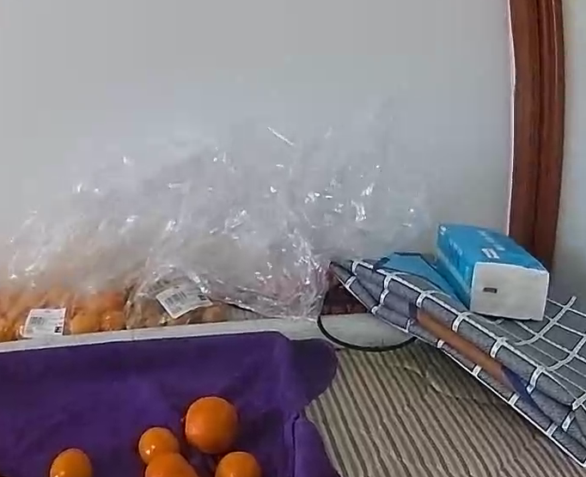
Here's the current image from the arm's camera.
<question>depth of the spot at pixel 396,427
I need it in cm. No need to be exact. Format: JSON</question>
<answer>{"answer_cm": 41}</answer>
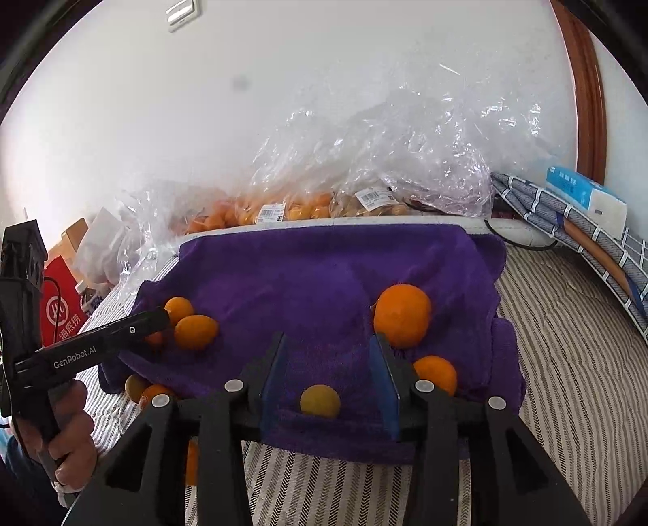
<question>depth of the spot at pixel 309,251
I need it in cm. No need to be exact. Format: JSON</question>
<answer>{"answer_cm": 28}</answer>
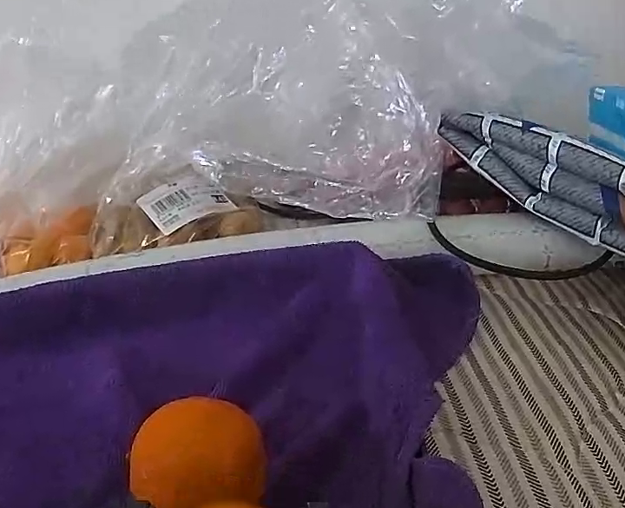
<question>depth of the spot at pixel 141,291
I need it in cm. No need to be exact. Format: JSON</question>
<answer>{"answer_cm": 25}</answer>
